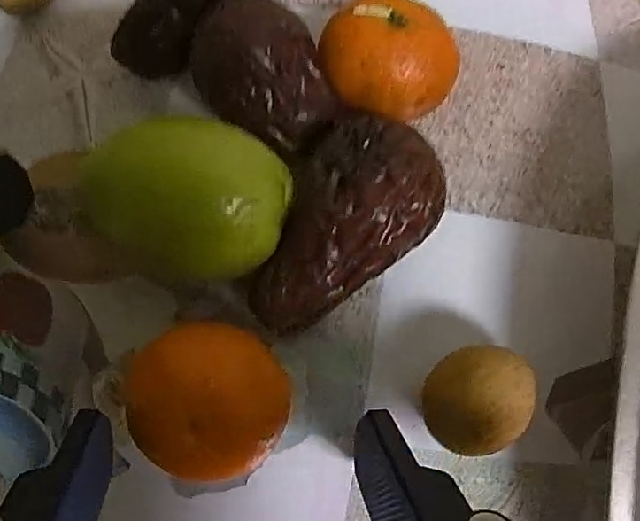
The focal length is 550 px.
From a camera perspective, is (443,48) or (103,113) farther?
(103,113)

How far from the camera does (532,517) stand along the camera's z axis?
124 millimetres

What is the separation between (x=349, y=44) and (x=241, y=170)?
44 millimetres

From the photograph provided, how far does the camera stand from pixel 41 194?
14.5 cm

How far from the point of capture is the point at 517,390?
0.112m

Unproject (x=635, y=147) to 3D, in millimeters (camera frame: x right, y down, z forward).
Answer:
(100, -35, 147)

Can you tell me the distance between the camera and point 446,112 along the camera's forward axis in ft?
0.492

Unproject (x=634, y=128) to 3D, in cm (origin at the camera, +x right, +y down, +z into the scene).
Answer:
(10.1, -4.2, 14.9)

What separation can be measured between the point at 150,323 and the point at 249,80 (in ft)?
0.221

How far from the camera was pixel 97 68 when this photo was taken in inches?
6.10

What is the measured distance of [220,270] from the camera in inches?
4.70

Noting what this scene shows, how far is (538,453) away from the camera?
0.128 metres

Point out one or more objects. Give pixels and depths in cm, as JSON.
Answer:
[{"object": "kiwi", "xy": [53, 227], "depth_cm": 14.3}]

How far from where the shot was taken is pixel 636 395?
0.100 metres

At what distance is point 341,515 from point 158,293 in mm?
75

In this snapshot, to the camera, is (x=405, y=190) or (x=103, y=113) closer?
(x=405, y=190)

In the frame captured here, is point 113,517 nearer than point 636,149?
Yes

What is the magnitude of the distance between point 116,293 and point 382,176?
0.253ft
